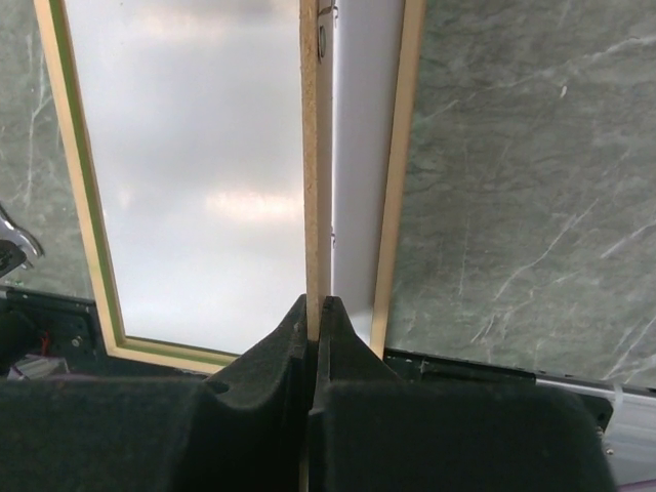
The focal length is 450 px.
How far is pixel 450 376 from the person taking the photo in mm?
486

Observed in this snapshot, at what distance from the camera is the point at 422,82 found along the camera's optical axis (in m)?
0.371

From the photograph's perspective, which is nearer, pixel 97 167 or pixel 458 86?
pixel 458 86

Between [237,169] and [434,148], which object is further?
[237,169]

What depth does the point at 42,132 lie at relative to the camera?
0.464 meters

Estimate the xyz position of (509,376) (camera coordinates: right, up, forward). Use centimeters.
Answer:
(19.7, -14.2, 47.7)

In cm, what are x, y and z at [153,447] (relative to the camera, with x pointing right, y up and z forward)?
(-1.2, -1.4, 3.0)

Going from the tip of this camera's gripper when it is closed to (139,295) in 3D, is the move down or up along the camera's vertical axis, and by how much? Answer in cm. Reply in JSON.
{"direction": "down", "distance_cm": 4.0}

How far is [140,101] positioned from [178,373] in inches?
12.99

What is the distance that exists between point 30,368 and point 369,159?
1.752 ft

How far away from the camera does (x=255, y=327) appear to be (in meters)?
0.508

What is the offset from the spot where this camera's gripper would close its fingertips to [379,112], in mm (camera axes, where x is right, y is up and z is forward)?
(48, 135, 238)

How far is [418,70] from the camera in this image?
0.367 m

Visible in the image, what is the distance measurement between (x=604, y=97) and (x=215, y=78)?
0.330m

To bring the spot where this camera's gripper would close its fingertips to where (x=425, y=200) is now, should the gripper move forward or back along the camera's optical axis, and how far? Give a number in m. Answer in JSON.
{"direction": "forward", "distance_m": 0.264}

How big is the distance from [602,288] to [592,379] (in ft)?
0.367

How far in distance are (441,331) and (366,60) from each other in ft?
0.917

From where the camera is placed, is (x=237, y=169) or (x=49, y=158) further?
(x=49, y=158)

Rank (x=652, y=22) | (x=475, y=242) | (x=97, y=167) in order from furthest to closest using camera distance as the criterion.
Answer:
(x=97, y=167), (x=475, y=242), (x=652, y=22)

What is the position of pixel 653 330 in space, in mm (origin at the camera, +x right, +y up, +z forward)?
(317, -82, 423)

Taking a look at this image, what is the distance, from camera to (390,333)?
485 millimetres

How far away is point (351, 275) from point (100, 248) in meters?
0.279

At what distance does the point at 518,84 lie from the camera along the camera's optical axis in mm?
357

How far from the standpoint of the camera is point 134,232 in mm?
486

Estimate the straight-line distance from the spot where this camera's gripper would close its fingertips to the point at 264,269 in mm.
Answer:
337

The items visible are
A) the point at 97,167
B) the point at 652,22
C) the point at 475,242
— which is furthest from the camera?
the point at 97,167

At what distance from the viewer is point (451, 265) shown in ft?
1.432
